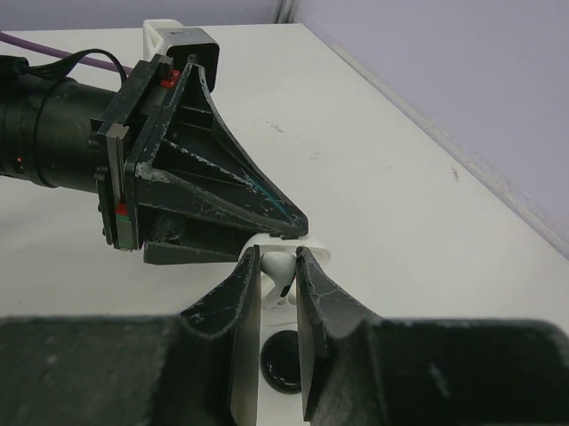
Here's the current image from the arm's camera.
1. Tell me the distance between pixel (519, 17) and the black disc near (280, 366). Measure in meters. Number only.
0.517
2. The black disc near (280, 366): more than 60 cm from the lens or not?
nope
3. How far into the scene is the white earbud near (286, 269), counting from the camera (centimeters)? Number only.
15.7
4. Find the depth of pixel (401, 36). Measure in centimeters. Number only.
57.5
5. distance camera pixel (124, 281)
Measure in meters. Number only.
0.288
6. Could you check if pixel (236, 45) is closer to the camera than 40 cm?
nope
